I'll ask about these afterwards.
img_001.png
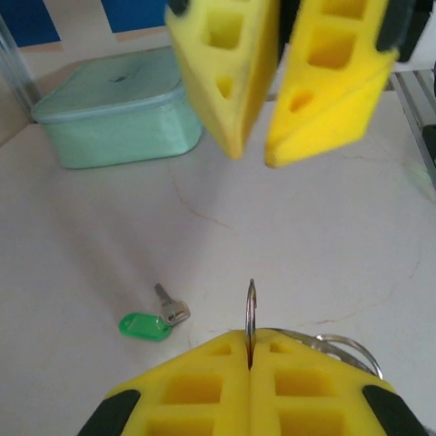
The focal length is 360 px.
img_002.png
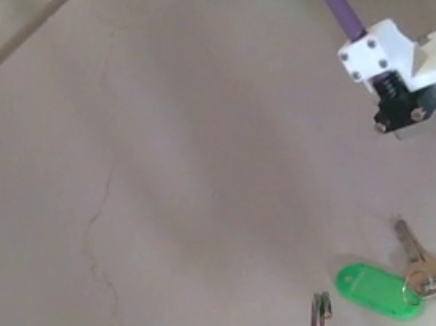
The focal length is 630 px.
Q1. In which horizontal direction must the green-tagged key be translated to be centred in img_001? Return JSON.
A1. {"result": "right"}

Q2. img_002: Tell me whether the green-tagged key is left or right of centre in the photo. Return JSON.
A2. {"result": "right"}

